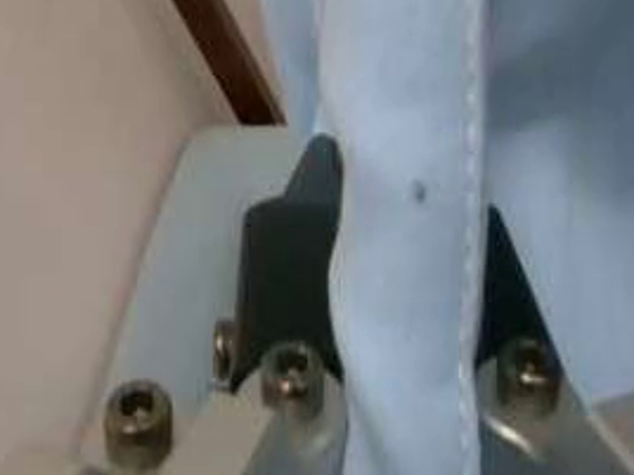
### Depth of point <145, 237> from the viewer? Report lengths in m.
roughly 0.805 m

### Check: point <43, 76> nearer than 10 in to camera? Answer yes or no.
no

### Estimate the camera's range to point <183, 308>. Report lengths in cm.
roughly 72.1 cm

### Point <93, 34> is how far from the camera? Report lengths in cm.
roughly 77.3 cm

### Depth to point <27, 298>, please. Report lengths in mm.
roughly 658 mm

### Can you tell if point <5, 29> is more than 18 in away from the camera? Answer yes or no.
yes

